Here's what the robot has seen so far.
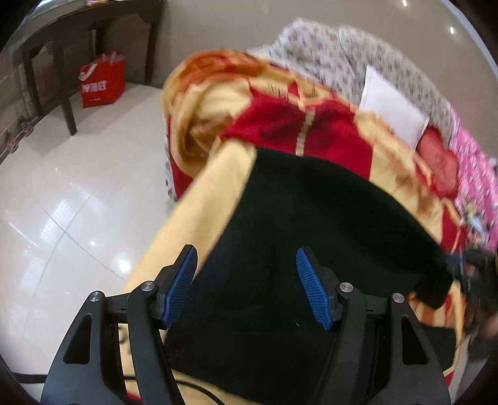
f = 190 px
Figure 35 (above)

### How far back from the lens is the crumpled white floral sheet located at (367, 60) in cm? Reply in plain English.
Seen from the camera, the crumpled white floral sheet located at (367, 60) lies at a depth of 55.2 cm.

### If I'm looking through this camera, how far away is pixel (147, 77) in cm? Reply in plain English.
Pixel (147, 77) sits 117.3 cm from the camera.

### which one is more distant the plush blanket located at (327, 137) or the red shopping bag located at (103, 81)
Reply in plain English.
Seen from the camera, of the plush blanket located at (327, 137) and the red shopping bag located at (103, 81) the further one is the red shopping bag.

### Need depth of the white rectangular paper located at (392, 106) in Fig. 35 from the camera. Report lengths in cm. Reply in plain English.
The camera sees the white rectangular paper located at (392, 106) in Fig. 35 at a depth of 55.1 cm.

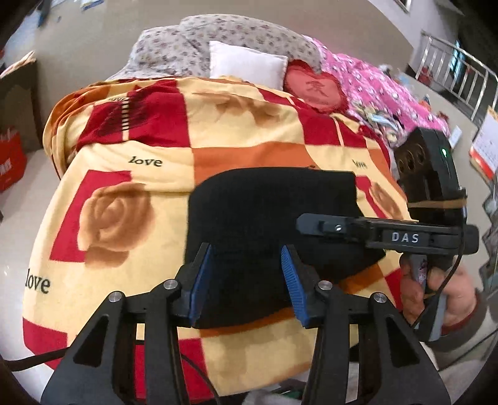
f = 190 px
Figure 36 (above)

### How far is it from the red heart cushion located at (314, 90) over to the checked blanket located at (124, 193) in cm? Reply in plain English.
From the red heart cushion located at (314, 90) to the checked blanket located at (124, 193) it is 101.0 cm.

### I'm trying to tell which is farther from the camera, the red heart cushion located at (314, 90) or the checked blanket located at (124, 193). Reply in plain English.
Checking the red heart cushion located at (314, 90) against the checked blanket located at (124, 193), the farther from the camera turns out to be the red heart cushion.

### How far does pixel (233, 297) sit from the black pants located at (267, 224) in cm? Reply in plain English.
A straight line from the black pants located at (267, 224) to pixel (233, 297) would be 7.1 cm long.

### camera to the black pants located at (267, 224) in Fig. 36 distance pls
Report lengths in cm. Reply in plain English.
The estimated depth of the black pants located at (267, 224) in Fig. 36 from the camera is 17.1 cm.

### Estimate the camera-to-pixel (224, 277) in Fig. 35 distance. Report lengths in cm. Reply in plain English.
Pixel (224, 277) in Fig. 35 is at a depth of 14.0 cm.

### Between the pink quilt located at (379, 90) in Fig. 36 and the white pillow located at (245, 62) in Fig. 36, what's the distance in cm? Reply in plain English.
A string stretched from the pink quilt located at (379, 90) in Fig. 36 to the white pillow located at (245, 62) in Fig. 36 would measure 89.4 cm.

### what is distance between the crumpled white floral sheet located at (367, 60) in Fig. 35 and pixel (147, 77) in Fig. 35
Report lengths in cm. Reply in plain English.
The crumpled white floral sheet located at (367, 60) in Fig. 35 and pixel (147, 77) in Fig. 35 sit about 154.5 cm from each other.

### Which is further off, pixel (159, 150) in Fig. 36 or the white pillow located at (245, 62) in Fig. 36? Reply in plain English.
Of the pair pixel (159, 150) in Fig. 36 and the white pillow located at (245, 62) in Fig. 36, the one farther out is the white pillow located at (245, 62) in Fig. 36.

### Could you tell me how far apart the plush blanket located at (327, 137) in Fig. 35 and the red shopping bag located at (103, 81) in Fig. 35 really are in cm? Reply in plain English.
The actual distance between the plush blanket located at (327, 137) in Fig. 35 and the red shopping bag located at (103, 81) in Fig. 35 is close to 140.5 cm.

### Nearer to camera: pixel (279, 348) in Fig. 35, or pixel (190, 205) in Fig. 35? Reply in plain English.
Out of pixel (279, 348) in Fig. 35 and pixel (190, 205) in Fig. 35, closest to the camera is pixel (279, 348) in Fig. 35.

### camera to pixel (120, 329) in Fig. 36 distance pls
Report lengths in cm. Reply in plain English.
The estimated depth of pixel (120, 329) in Fig. 36 from the camera is 4.9 cm.

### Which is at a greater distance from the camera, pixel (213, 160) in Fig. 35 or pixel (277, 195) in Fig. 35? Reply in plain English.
Measured from the camera, the farther of pixel (213, 160) in Fig. 35 and pixel (277, 195) in Fig. 35 is pixel (213, 160) in Fig. 35.

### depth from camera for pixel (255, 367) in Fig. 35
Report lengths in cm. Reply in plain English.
The z-distance from the camera to pixel (255, 367) in Fig. 35 is 10.0 cm.

